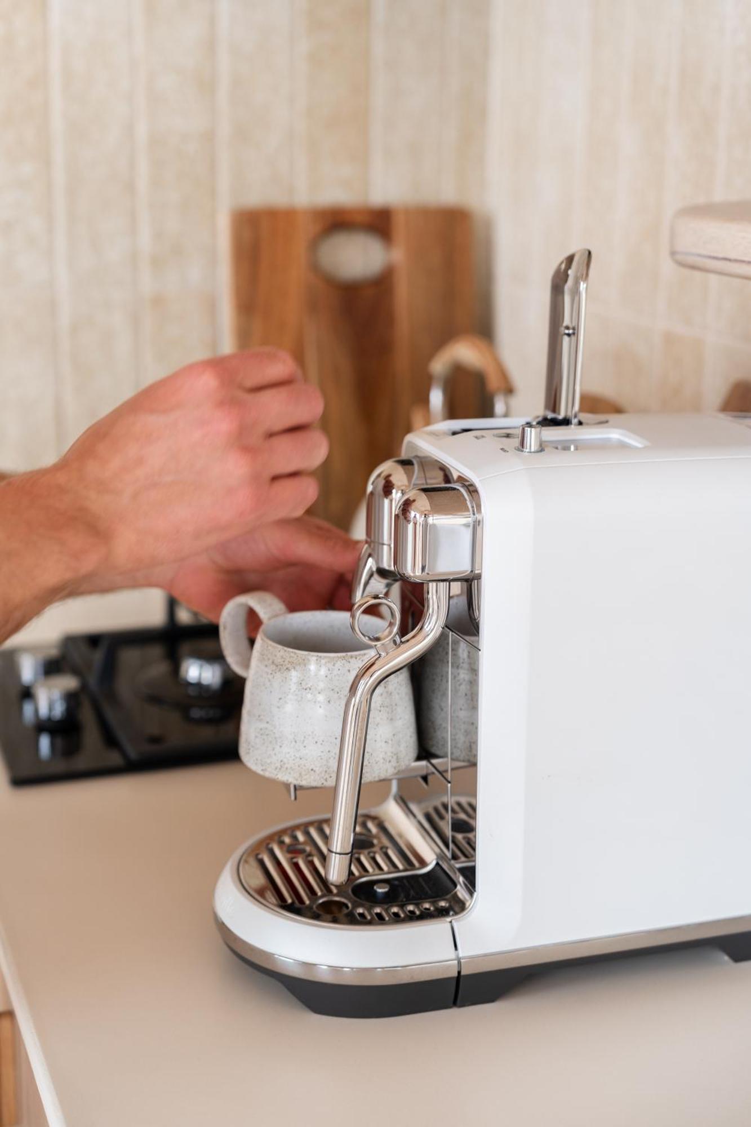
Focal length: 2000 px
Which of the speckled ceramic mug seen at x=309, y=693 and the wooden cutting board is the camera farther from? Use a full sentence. As for the speckled ceramic mug seen at x=309, y=693 and the wooden cutting board, the farther away is the wooden cutting board.
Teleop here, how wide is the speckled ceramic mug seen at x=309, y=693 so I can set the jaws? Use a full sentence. For the speckled ceramic mug seen at x=309, y=693, the width is 10.1 centimetres.
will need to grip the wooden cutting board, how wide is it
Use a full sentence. Side to side, the width of the wooden cutting board is about 23.7 centimetres.
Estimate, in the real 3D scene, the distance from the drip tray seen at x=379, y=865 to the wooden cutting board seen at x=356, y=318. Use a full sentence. The Euclidean distance from the drip tray seen at x=379, y=865 to the wooden cutting board seen at x=356, y=318 measures 94.2 centimetres.
